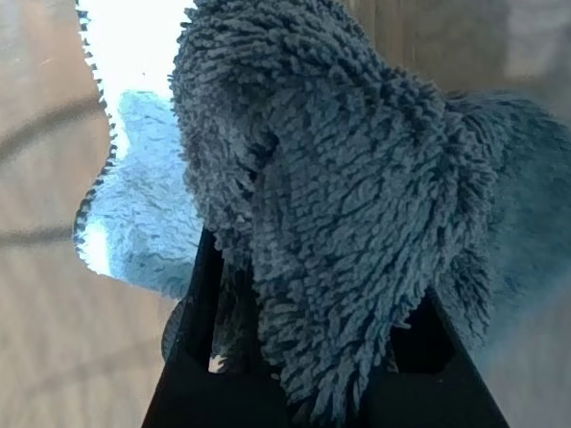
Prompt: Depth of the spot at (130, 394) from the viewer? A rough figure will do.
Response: The spot at (130, 394) sits about 28cm away.

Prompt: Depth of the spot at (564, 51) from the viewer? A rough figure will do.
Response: The spot at (564, 51) sits about 18cm away.

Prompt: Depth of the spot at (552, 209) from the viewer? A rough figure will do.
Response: The spot at (552, 209) sits about 18cm away.

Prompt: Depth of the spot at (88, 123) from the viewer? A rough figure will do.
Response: The spot at (88, 123) sits about 21cm away.

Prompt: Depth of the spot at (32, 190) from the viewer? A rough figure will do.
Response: The spot at (32, 190) sits about 23cm away.

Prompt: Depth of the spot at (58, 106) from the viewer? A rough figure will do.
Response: The spot at (58, 106) sits about 21cm away.

